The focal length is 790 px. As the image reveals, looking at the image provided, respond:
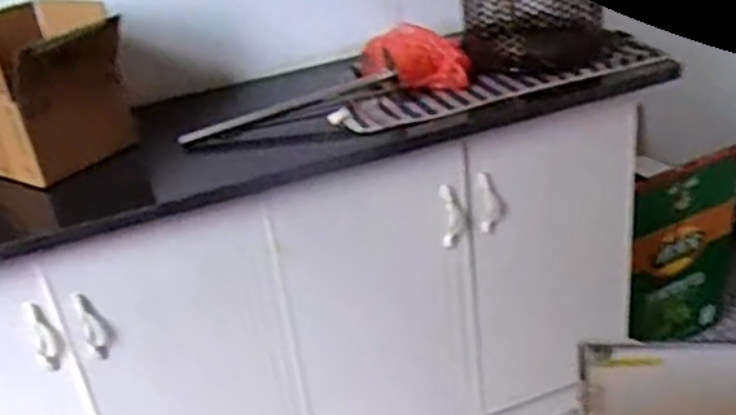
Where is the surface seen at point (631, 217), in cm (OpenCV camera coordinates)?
(52.7, 1.9, 157.0)

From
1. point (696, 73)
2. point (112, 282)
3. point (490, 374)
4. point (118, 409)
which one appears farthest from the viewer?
point (696, 73)

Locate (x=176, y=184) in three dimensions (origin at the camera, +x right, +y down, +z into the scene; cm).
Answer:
(-33.0, -3.9, 135.5)

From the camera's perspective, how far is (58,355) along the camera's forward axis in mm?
1286

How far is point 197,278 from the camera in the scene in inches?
52.42

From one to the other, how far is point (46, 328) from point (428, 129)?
2.298 ft

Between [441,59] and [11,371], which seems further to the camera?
[441,59]

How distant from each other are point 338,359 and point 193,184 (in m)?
0.440

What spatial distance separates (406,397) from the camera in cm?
158.6

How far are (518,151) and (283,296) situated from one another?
49.7 cm

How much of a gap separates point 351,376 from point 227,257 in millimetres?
371

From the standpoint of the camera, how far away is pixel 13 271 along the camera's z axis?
117.8 cm

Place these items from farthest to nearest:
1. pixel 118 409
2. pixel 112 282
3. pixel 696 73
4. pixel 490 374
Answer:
pixel 696 73 > pixel 490 374 > pixel 118 409 > pixel 112 282

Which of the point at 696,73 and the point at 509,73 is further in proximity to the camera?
the point at 696,73

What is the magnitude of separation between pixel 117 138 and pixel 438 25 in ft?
2.353

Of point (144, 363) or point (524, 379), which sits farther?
point (524, 379)

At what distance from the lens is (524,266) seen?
154.2cm

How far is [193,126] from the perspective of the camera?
1.350m

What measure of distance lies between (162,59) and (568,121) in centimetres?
77.0

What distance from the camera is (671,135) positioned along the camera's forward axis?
2.189m

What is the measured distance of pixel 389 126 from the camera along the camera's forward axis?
1.329m

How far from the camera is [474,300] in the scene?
154.1 centimetres

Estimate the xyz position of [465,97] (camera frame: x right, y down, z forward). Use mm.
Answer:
(170, -190, 1367)
